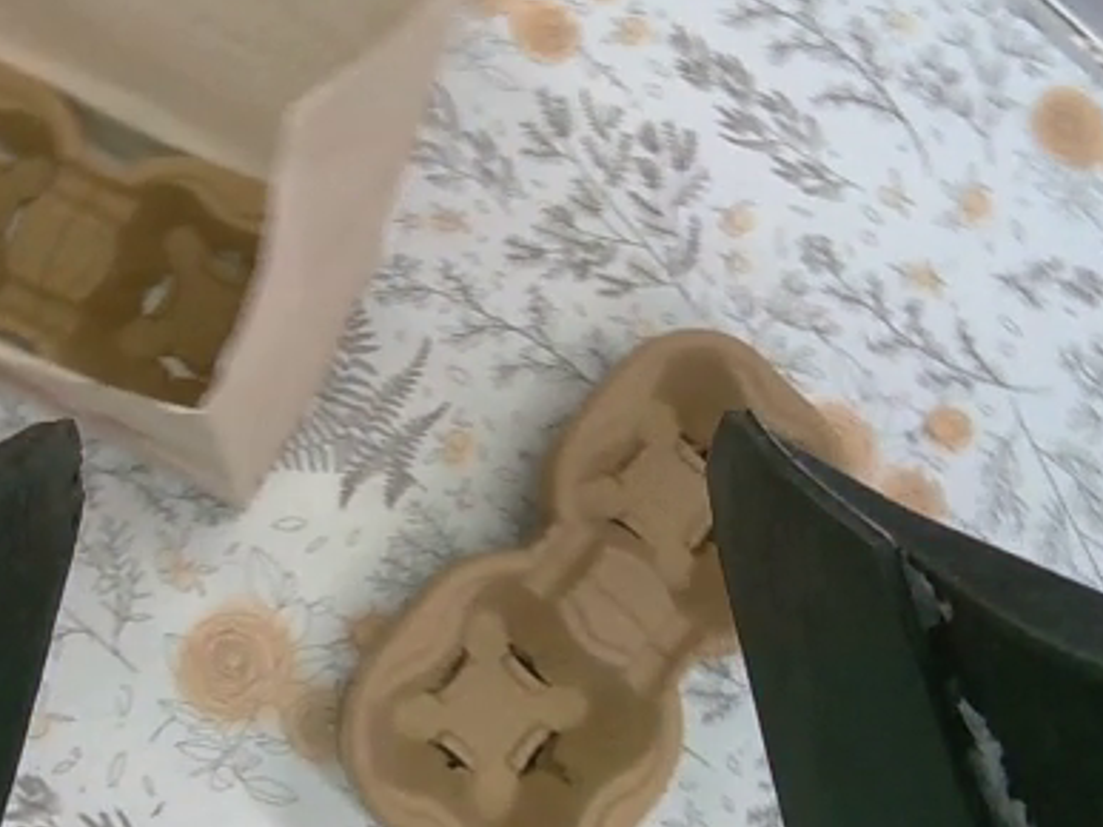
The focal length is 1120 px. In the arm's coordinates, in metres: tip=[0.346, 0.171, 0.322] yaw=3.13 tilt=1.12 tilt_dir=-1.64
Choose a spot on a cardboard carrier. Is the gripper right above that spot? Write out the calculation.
Cardboard carrier: pixel (92, 121)
Where the gripper would land: (313, 541)
Error right in the picture ~ -0.091 m
Error up in the picture ~ 0.157 m
Picture right, in the arm's axes = (cos(yaw), sin(yaw)) = (cos(3.13), sin(3.13)) = (-1.000, 0.012)
Picture up, in the arm's axes = (-sin(yaw), cos(yaw)) = (-0.012, -1.000)
Move = error right * picture right + error up * picture up = -0.091 * (-1.000, 0.012) + 0.157 * (-0.012, -1.000) = (0.089, -0.158) m
Goal = tip + move = (0.346, 0.171) + (0.089, -0.158) = (0.435, 0.013) m
Length of the move = sqrt(0.089**2 + (-0.158)**2) = 0.181 m
Lined up (within 0.02 m)? 0.181 >= 0.02, so no
